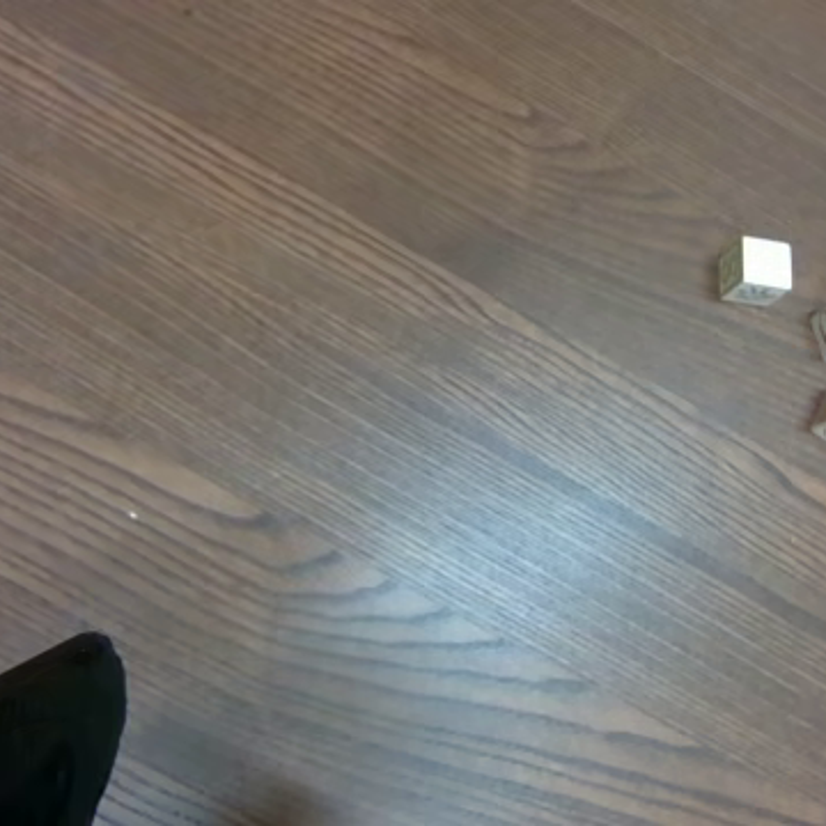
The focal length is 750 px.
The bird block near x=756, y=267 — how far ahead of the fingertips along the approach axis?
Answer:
about 13.6 in
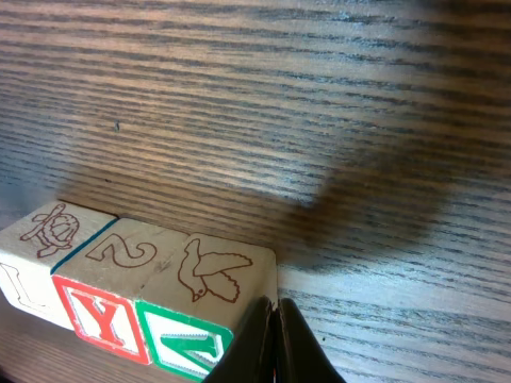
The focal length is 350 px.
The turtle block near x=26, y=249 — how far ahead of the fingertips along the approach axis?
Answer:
about 0.7 in
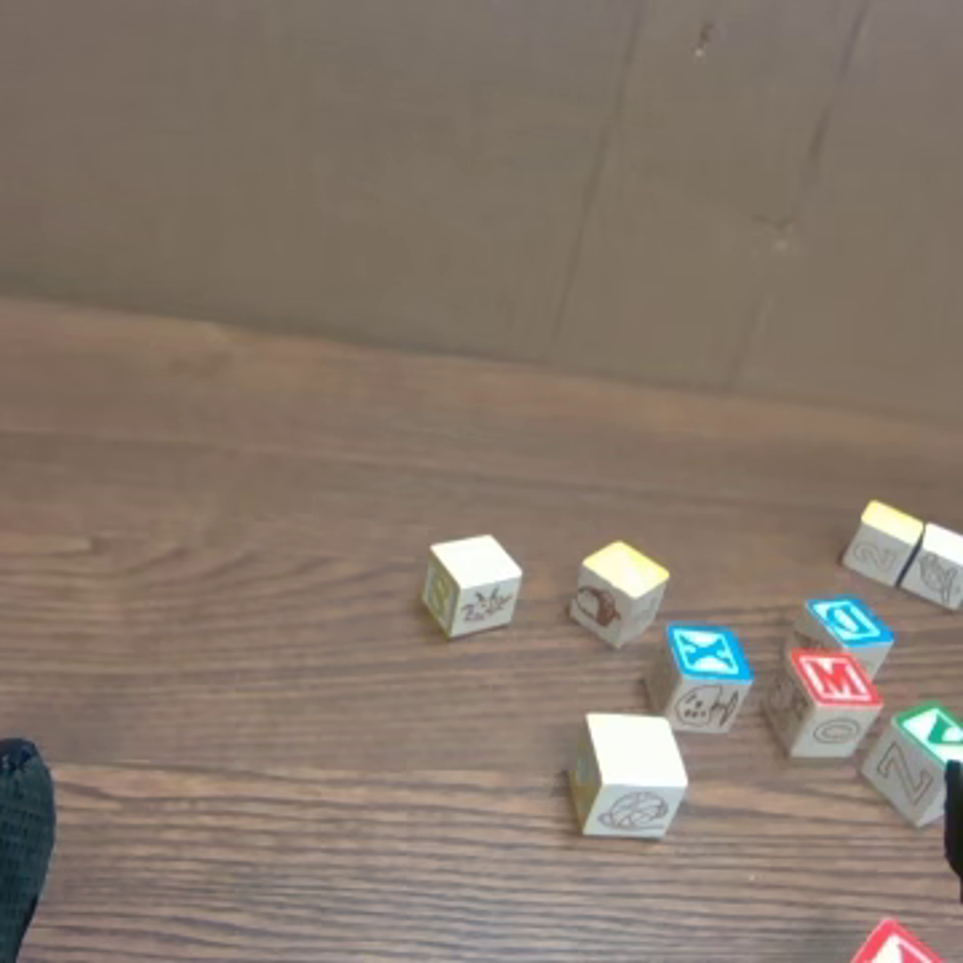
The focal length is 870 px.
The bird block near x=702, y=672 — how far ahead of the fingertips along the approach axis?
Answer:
about 7.9 in
